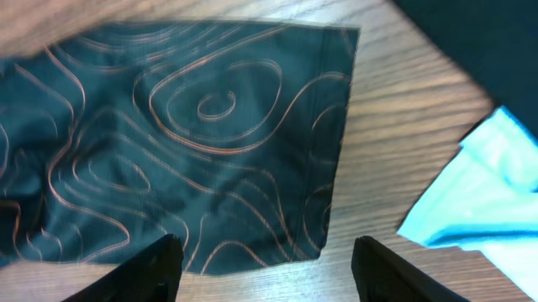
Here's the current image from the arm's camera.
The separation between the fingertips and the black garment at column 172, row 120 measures 5.2 inches.
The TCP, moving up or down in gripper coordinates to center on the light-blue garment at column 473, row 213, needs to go 1.7 inches down.
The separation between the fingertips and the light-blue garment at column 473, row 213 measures 6.4 inches.
